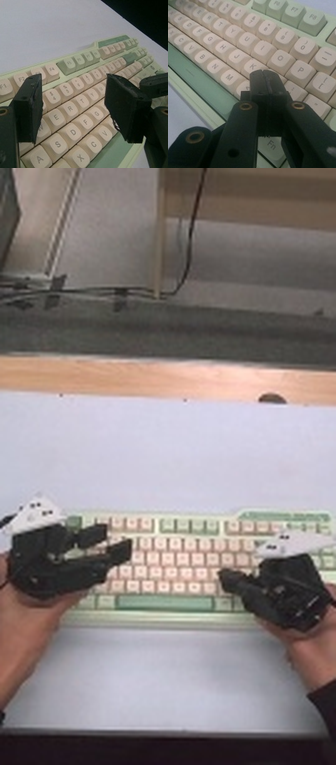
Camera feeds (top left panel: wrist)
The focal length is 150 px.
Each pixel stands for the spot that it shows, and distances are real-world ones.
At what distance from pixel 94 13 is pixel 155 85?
0.33 metres

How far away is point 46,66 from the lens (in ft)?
0.52

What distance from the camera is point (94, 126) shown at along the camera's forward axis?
0.505 ft

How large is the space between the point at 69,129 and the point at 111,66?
0.12m

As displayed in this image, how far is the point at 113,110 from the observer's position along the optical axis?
0.10 metres

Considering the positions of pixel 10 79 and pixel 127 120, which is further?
pixel 10 79

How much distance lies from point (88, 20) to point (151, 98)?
27.3cm

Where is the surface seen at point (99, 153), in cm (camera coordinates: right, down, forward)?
(1.3, 6.1, 13.7)

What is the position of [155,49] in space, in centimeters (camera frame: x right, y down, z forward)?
(20.2, -10.0, 47.7)

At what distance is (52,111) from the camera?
5.32 inches

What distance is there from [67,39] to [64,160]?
22.9 cm

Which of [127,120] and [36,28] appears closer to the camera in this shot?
[127,120]

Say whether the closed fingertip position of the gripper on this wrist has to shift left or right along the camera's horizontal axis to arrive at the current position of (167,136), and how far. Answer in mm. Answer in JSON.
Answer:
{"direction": "right", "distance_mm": 40}

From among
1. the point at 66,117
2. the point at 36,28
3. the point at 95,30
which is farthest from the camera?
the point at 95,30

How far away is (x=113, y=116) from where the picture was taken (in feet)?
0.33

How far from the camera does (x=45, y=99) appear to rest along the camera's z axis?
137 mm

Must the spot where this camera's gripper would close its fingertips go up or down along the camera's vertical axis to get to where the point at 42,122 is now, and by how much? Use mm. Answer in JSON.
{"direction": "down", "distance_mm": 30}

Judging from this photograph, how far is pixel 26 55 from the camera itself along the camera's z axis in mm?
212

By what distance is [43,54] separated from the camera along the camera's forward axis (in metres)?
0.23

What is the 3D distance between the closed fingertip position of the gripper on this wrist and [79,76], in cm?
7.9

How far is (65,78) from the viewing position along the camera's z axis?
17.4 cm

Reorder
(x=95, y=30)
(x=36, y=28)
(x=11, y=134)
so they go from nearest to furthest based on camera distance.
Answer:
(x=11, y=134) → (x=36, y=28) → (x=95, y=30)

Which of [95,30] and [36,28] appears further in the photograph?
[95,30]

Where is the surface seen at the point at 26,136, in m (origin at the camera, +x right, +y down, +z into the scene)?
(-0.030, 0.027, 0.075)

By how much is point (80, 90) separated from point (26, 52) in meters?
0.11

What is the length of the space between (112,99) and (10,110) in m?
0.06

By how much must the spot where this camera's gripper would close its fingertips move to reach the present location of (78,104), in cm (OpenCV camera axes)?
(0.3, 1.9, 4.5)
